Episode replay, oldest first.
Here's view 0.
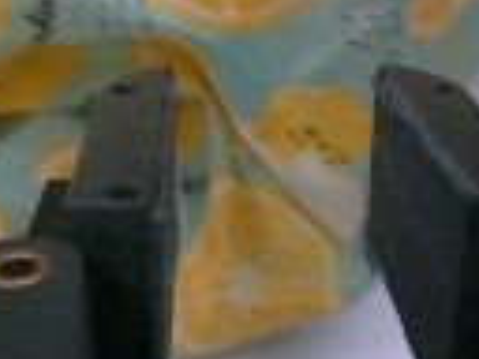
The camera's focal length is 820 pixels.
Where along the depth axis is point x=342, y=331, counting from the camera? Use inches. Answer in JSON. {"result_in": 9.1}
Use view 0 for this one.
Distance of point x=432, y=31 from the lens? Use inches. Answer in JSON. {"result_in": 7.5}
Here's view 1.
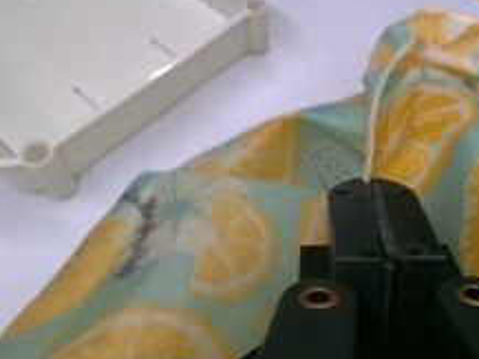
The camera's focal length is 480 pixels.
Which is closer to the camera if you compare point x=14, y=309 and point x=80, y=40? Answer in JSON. {"result": "point x=14, y=309"}
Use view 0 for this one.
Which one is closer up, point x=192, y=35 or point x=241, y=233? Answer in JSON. {"result": "point x=192, y=35"}
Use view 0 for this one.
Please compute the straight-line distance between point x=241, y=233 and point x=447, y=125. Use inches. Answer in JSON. {"result_in": 4.0}
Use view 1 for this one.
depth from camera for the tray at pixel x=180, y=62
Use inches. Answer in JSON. {"result_in": 11.7}
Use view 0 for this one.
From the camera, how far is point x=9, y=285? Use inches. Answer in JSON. {"result_in": 2.7}
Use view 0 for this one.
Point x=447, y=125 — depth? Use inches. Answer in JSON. {"result_in": 3.5}
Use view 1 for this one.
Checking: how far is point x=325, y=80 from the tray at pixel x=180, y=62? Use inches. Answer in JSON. {"result_in": 4.0}
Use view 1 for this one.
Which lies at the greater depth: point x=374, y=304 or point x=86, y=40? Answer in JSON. {"result": "point x=86, y=40"}
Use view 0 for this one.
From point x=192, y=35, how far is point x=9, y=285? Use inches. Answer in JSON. {"result_in": 3.7}
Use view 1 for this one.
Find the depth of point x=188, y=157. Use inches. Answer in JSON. {"result_in": 12.1}
